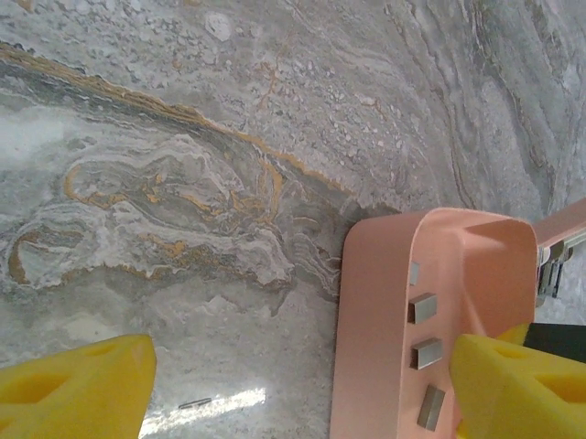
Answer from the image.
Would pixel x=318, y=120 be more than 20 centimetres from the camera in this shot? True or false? False.
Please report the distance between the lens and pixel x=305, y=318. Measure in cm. About 16.3 centimetres.
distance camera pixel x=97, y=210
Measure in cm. It's roughly 11.2 centimetres from the lens.
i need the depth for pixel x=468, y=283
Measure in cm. The camera is 24.4 centimetres from pixel x=468, y=283.
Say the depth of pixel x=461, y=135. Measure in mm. 243 millimetres.
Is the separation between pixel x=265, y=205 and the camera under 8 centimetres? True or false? False.
